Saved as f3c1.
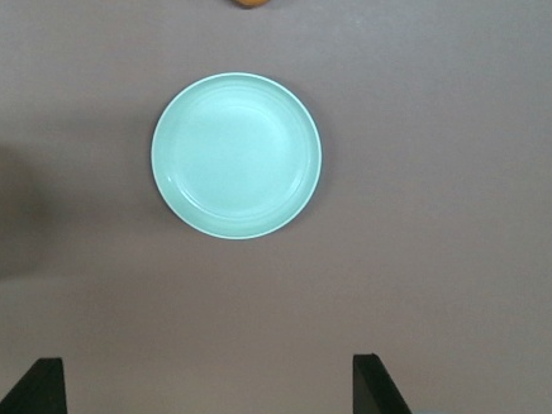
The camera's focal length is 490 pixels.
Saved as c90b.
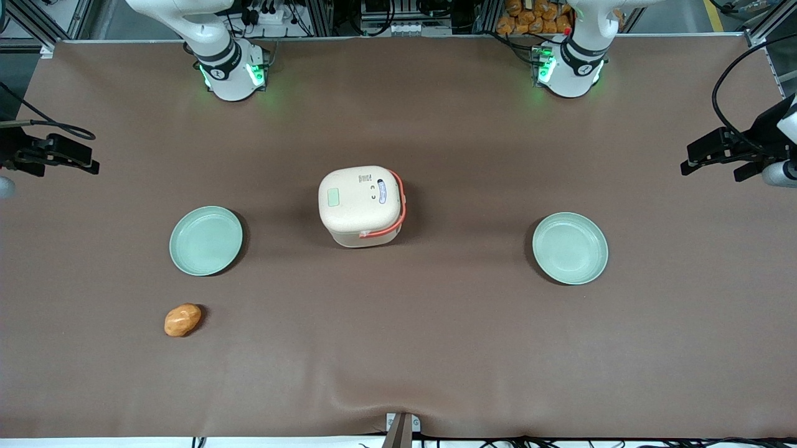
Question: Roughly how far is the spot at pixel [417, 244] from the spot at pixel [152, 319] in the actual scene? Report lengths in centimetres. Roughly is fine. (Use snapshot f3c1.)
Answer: Approx. 36 cm.

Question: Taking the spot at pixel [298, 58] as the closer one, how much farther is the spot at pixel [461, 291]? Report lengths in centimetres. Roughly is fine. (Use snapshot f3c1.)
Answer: Approx. 9 cm.

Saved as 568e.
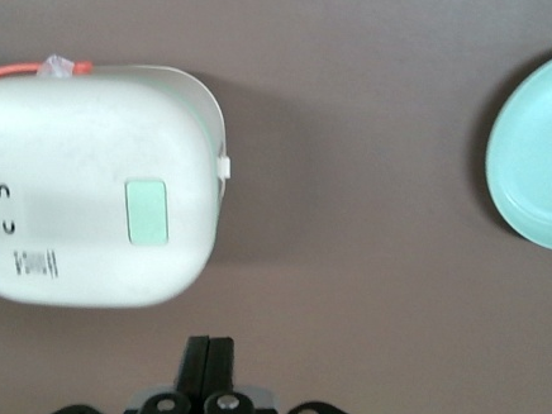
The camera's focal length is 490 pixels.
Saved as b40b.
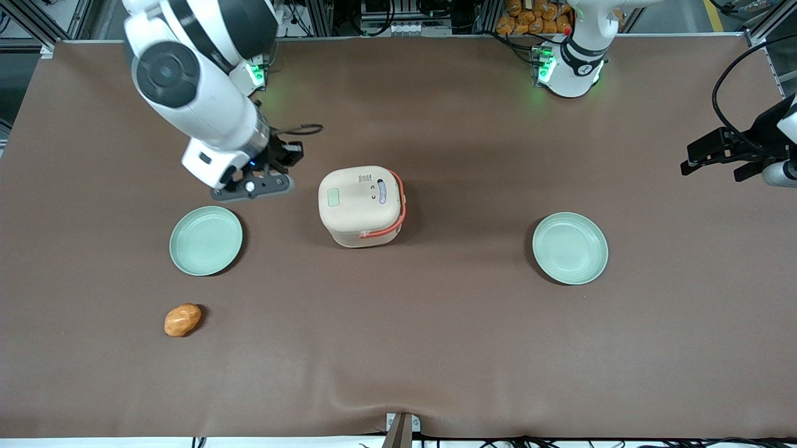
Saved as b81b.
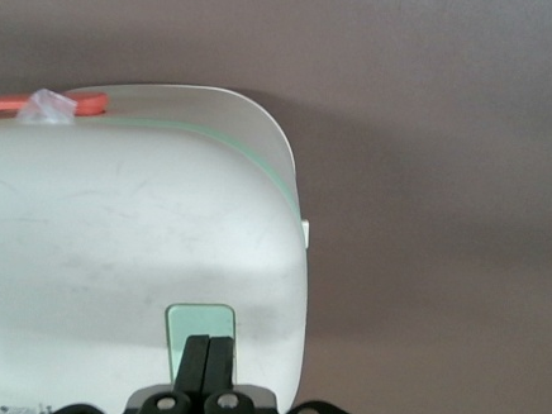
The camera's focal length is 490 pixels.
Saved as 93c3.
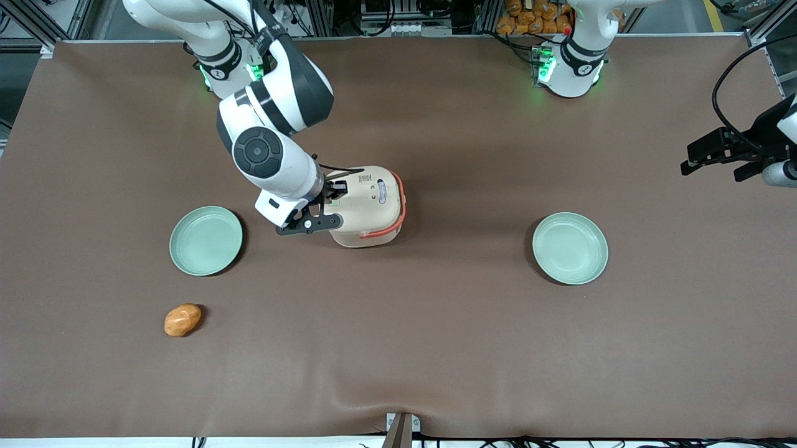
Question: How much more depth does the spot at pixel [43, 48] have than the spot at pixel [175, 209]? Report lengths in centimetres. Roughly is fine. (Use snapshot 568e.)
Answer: Approx. 13 cm.

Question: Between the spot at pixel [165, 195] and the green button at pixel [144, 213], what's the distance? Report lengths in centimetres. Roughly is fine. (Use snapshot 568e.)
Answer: Approx. 2 cm.

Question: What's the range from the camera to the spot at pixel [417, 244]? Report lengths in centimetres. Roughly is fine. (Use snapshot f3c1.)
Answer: Approx. 63 cm.

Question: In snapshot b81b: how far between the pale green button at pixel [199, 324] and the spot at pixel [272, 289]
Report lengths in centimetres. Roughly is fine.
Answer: Approx. 3 cm.

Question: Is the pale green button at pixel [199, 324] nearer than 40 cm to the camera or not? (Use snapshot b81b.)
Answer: Yes.

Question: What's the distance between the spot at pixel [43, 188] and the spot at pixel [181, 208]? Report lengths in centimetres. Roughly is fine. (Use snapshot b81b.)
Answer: Approx. 5 cm.

